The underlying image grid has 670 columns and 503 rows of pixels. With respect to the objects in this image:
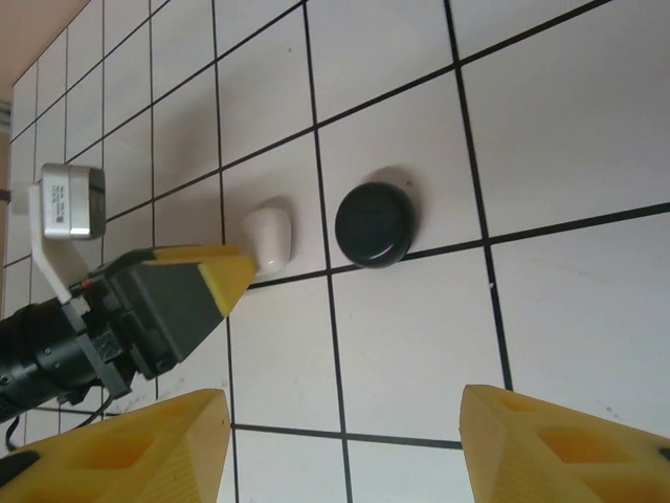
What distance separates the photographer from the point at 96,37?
50.0cm

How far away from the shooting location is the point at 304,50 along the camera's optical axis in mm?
296

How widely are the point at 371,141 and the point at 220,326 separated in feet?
0.592

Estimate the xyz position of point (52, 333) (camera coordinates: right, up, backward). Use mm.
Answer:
(-154, -42, -223)

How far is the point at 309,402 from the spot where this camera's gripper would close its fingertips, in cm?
18.3

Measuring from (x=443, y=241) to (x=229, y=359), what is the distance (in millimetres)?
186

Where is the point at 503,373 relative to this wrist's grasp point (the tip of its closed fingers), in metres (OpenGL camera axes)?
(0.079, -0.023, -0.106)

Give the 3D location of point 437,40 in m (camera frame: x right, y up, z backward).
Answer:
(0.059, 0.123, -0.235)

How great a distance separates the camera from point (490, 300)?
0.206 metres

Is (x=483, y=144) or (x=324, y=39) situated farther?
(x=324, y=39)

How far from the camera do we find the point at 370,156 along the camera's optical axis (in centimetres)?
25.5

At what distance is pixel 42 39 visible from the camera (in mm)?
583

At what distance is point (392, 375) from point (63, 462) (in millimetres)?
191

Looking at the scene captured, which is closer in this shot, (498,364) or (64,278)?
(498,364)

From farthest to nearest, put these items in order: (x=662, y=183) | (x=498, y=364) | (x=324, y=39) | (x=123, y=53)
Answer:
1. (x=123, y=53)
2. (x=324, y=39)
3. (x=498, y=364)
4. (x=662, y=183)

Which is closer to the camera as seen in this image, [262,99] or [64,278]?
[64,278]

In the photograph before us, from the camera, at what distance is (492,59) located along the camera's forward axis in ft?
0.707

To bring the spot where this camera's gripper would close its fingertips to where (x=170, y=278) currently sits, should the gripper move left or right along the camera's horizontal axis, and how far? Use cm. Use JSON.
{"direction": "left", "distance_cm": 9.3}

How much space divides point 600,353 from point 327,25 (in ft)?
0.847

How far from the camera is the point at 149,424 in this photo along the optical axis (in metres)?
0.072

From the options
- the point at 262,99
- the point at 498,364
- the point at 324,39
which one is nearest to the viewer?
the point at 498,364

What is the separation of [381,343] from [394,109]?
0.455ft

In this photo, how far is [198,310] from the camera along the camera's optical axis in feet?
0.779

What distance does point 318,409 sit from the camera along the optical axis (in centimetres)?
26.1

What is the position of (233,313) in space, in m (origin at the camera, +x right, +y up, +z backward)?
(-0.077, -0.044, -0.315)

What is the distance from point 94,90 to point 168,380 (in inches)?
14.35

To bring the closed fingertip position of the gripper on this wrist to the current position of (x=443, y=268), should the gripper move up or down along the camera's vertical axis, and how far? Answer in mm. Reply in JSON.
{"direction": "up", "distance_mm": 27}
